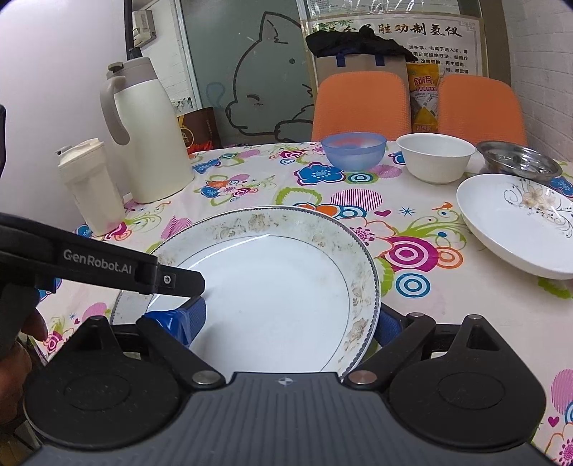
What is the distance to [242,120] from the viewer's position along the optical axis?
1.625 meters

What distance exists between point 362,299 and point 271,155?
1.463 ft

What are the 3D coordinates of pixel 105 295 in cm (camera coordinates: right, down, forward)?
(-19.4, 6.5, 23.3)

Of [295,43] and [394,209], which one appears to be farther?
[295,43]

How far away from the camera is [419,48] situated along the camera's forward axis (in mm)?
961

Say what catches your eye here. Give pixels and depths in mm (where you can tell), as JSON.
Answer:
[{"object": "smaller flowered plate", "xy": [516, 222], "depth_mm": 215}, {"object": "white bowl", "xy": [435, 158], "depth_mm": 276}, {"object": "large white plate", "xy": [272, 272], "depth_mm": 176}, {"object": "blue bowl", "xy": [353, 151], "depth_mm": 342}, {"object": "steel dish", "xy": [519, 161]}, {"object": "lidded tumbler", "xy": [91, 186], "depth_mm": 319}]

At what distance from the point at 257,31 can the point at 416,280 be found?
1628 millimetres

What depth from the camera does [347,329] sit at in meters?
0.124

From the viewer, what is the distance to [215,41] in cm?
134.2

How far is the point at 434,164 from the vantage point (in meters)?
0.284

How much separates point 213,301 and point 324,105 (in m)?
0.916

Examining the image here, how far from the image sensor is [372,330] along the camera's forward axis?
0.336ft

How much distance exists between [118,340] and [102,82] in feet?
2.416

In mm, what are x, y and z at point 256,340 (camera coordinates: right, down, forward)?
(-17, 58, 137)

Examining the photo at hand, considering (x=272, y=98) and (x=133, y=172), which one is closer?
(x=133, y=172)

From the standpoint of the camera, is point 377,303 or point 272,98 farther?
point 272,98

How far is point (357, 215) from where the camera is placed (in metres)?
0.283

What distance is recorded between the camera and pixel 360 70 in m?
1.001
